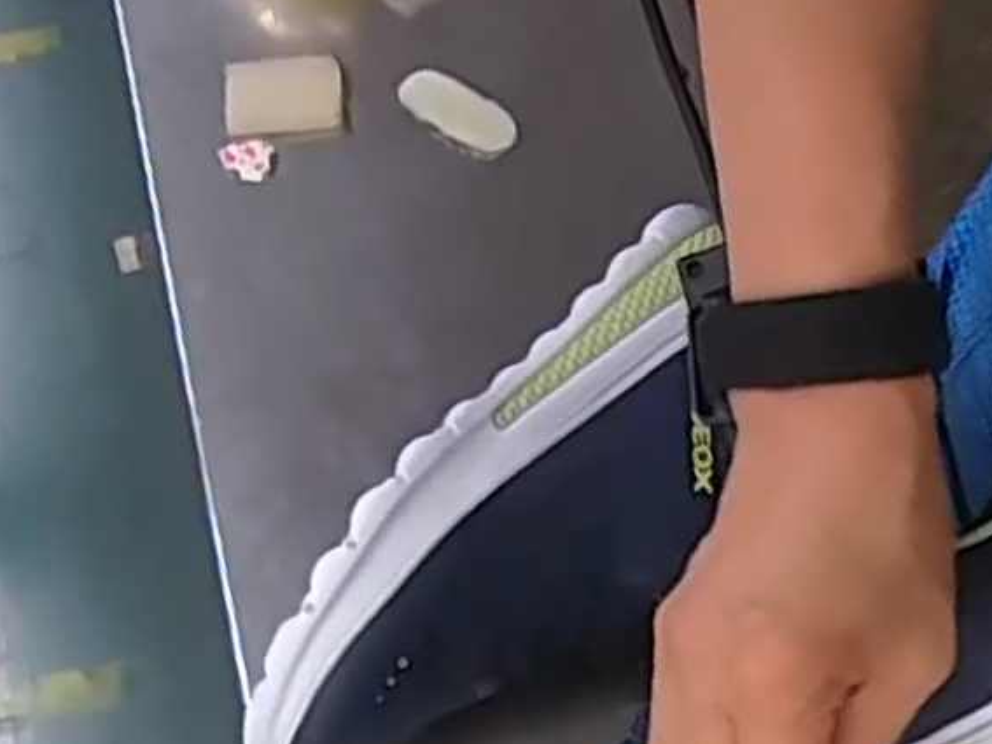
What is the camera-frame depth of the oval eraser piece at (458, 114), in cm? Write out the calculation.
Edge pixels: (400, 82), (515, 147)
Physical size across the view ≈ 6.1 cm
Apparent size = √((515 − 400)² + (147 − 82)²) = 132 px
Focal length ≈ 1370 px
Depth = focal length × physical size ÷ apparent size = 1370 × 6.1 ÷ 132 = 63.3 cm
